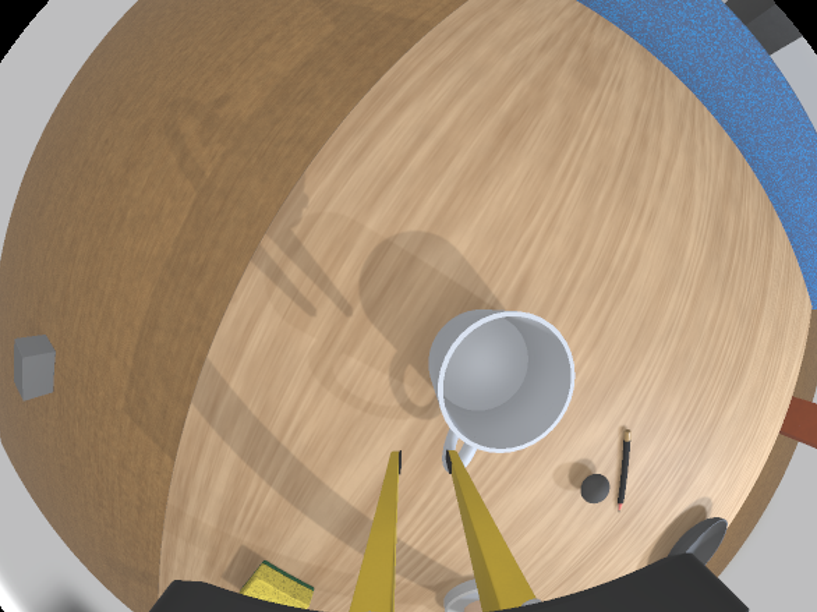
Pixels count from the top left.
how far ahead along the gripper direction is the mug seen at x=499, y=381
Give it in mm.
Roughly 94mm
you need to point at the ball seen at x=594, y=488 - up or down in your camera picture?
Down
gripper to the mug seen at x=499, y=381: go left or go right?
Right
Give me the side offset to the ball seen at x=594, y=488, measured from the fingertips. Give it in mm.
Right 180mm
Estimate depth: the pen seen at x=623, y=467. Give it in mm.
Roughly 266mm
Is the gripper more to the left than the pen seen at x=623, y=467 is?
Yes
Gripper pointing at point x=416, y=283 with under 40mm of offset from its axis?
No
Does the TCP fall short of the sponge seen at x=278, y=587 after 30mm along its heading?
Yes
